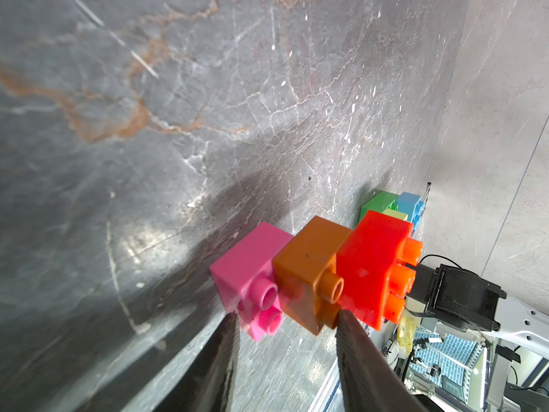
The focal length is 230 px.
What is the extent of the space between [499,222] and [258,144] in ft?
2.504

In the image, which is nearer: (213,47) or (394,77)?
(213,47)

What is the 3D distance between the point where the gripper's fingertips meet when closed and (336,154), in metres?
0.099

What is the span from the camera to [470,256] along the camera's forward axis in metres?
0.654

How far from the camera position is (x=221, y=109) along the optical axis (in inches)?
3.04

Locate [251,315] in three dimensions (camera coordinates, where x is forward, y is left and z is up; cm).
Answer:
(8.9, 0.8, -3.8)

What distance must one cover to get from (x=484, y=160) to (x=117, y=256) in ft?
2.414

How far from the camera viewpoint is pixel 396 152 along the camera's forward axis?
0.258 metres

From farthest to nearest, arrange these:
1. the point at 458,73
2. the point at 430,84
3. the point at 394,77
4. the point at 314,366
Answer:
the point at 458,73, the point at 430,84, the point at 314,366, the point at 394,77

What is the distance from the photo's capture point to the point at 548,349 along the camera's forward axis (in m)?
0.311

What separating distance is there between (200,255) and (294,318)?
44 millimetres

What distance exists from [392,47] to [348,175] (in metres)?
0.101

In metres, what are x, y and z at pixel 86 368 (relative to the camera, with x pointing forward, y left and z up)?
(0.069, 0.052, -0.042)

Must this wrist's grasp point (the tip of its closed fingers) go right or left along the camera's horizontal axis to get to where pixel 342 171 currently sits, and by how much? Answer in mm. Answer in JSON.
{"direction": "right", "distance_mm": 43}

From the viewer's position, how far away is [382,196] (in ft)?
0.771

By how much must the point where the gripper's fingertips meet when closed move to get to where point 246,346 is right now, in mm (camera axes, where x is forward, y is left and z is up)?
(30, 20, -23)

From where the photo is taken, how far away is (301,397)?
21.8cm

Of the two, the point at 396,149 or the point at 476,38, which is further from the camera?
the point at 476,38

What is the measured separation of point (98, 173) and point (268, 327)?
7.4 centimetres

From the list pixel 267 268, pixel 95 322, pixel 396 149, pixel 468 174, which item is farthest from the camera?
pixel 468 174

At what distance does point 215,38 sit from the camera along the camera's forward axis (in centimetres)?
6.9

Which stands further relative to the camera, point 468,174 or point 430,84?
point 468,174

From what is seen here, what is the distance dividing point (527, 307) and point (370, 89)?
1.371ft

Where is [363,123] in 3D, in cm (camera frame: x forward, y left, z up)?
(16.6, -6.6, 5.8)

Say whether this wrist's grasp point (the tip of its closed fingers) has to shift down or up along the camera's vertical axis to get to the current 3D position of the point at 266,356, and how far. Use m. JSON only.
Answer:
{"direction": "down", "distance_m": 0.041}

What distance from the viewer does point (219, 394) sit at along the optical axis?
71 millimetres

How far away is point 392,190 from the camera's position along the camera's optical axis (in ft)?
0.950
